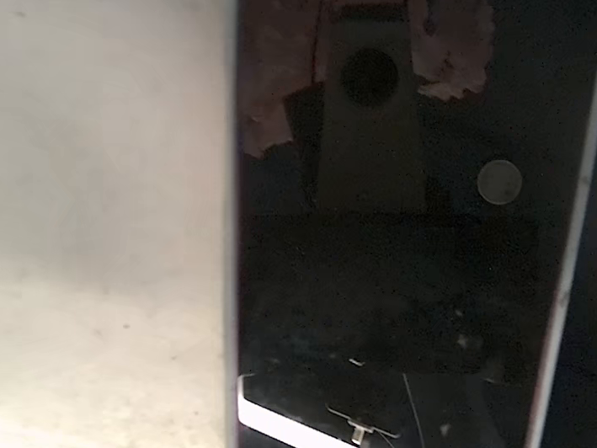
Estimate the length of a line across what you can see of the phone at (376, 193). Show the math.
Physical size ≈ 7.4 cm
Edge pixels: (234, 188), (585, 202)
Size in pixels = √((585 - 234)² + (202 - 188)²) = 351 px
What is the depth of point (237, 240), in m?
0.119
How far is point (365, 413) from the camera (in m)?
0.132
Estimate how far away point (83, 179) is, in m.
0.123
